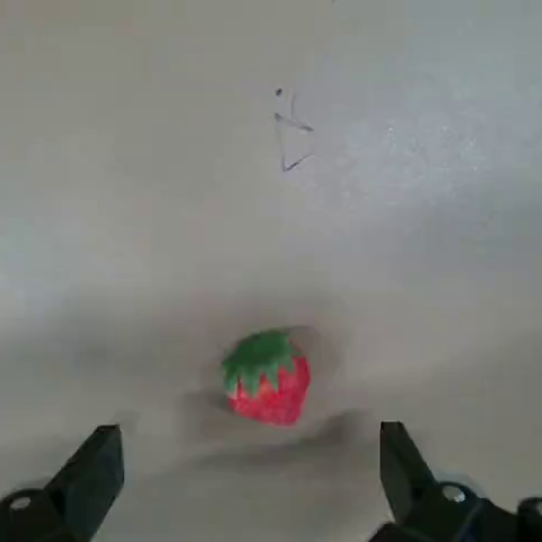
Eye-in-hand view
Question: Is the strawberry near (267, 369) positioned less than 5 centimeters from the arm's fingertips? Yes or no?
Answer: yes

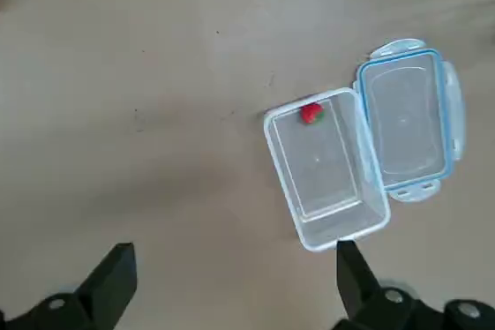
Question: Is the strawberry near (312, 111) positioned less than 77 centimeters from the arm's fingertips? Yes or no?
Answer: yes

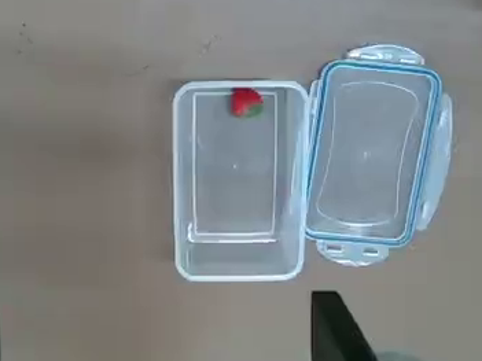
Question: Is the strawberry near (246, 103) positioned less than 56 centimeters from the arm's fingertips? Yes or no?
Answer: yes

